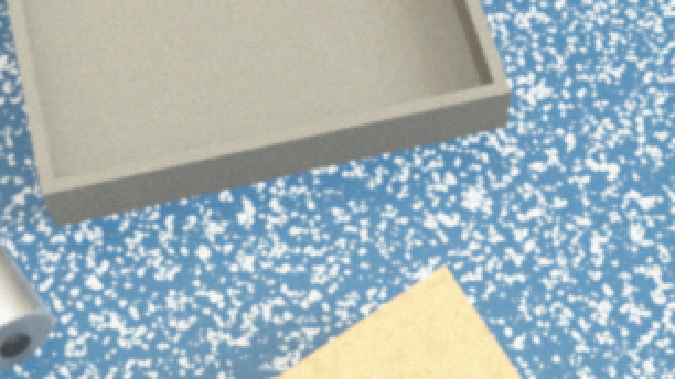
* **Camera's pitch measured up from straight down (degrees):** 29
